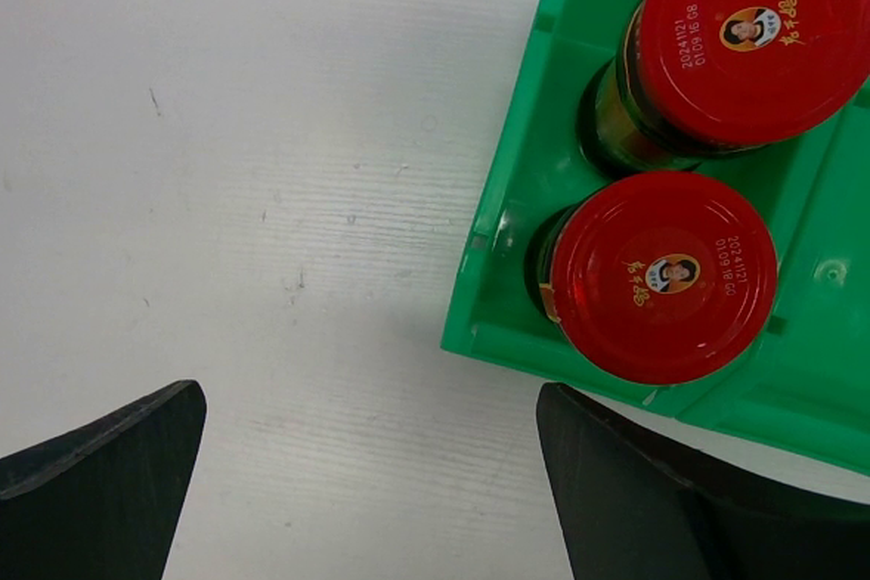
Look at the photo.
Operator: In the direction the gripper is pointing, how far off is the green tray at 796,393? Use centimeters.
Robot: roughly 8.2 cm
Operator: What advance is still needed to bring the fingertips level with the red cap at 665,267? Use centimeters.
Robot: roughly 4.3 cm
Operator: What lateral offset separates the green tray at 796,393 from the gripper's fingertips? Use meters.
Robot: right: 0.216 m
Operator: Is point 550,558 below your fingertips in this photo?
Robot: yes
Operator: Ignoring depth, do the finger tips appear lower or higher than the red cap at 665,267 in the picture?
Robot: lower
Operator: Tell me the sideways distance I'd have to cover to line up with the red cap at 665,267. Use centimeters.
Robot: right: 8.8 cm
